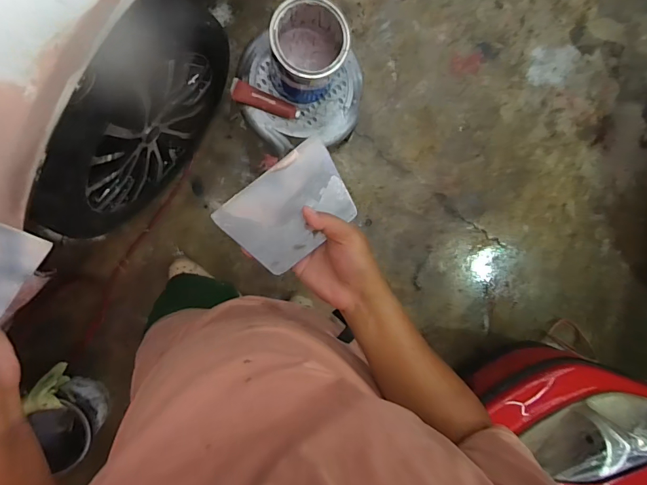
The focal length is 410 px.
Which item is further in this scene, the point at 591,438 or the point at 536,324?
the point at 536,324

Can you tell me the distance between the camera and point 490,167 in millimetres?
1608

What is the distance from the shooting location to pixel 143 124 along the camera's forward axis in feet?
3.296

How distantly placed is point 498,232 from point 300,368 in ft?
4.918

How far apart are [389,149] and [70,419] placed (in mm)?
1410

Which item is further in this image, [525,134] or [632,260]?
[632,260]

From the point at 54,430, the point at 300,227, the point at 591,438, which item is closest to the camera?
the point at 300,227

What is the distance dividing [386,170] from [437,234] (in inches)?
12.23

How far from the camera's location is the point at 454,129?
160.9 cm

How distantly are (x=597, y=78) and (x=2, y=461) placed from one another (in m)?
2.026

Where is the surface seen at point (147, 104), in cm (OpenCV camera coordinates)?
(-40.8, -31.9, 94.6)

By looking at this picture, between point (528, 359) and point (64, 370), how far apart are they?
167.6cm

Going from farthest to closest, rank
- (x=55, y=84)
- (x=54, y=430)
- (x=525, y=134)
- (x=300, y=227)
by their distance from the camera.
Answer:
(x=525, y=134), (x=54, y=430), (x=55, y=84), (x=300, y=227)

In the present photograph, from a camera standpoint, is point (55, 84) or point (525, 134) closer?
point (55, 84)

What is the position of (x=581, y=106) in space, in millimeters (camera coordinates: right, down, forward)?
(1021, -537, 1616)

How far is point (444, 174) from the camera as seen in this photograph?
1579 mm

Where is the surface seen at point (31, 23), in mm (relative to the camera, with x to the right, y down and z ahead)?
(-429, -322, 601)

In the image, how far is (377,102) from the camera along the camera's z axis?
1.496 metres

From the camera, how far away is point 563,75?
156.0cm

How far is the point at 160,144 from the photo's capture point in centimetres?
117.6

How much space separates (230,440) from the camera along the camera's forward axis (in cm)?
33.2

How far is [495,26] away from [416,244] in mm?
825

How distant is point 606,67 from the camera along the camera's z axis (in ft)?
5.243
